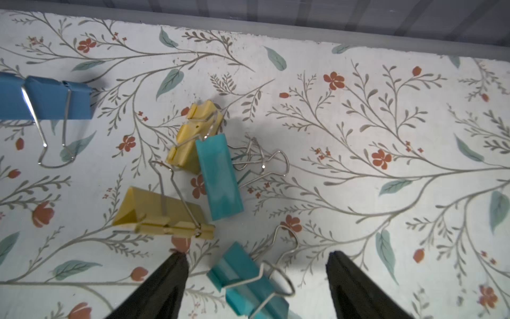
Query: Measuring distance in pixels from the image's bottom edge, which of the teal binder clip at x=216, y=164 or the blue clip at x=46, y=91 is farther?
Result: the blue clip
Query: If my eyes are on the blue clip at x=46, y=91 and I'm where the camera is, should I glance right or left to spot the teal binder clip at x=216, y=164?
Result: right
Query: If you slide a card upward over the picture from the bottom, which of the blue clip at x=46, y=91 or the teal binder clip at x=216, y=164 disappears later?
Result: the blue clip
Query: To bring the teal binder clip at x=216, y=164 into the middle of the view after focusing on the blue clip at x=46, y=91, should I tell the operator to pan left or right?
Result: right
